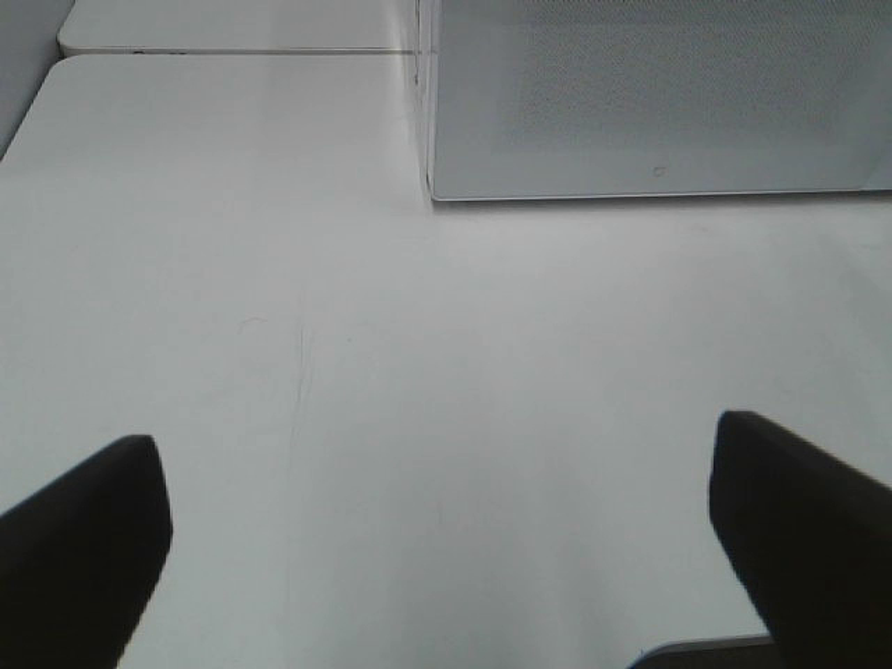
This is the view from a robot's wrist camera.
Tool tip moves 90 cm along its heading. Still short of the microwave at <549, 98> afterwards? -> No.
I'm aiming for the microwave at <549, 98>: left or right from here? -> Right for the microwave at <549, 98>.
